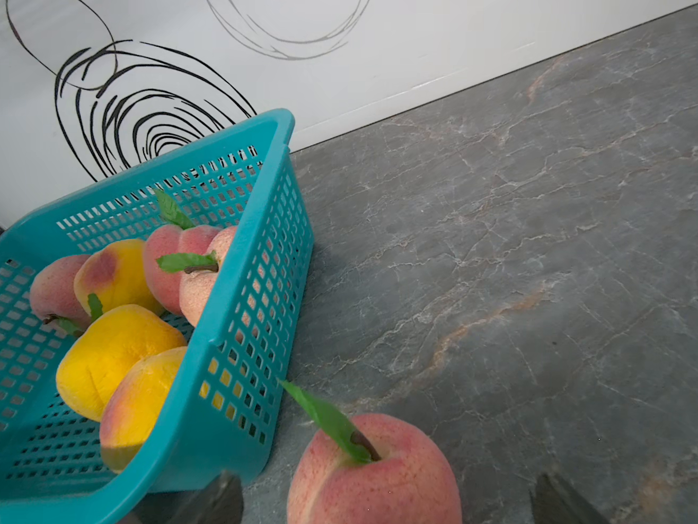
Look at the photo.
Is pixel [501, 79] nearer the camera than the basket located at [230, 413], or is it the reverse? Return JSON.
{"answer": "basket located at [230, 413]"}
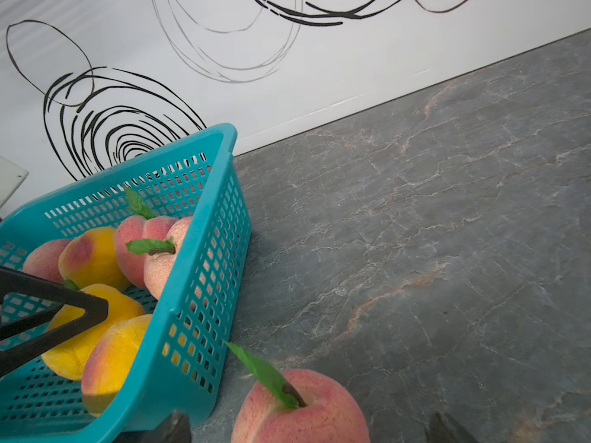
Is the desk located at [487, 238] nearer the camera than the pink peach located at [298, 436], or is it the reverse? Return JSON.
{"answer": "pink peach"}
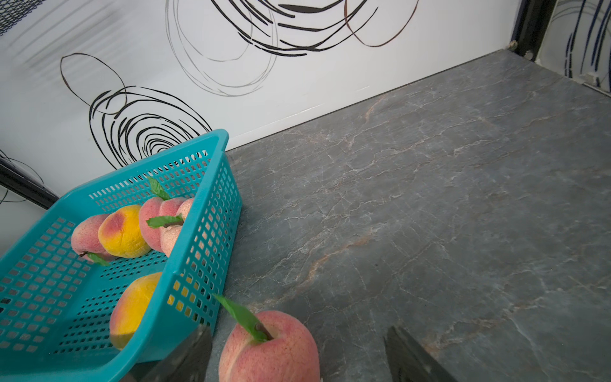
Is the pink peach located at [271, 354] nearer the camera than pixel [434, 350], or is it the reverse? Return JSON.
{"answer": "pink peach located at [271, 354]"}
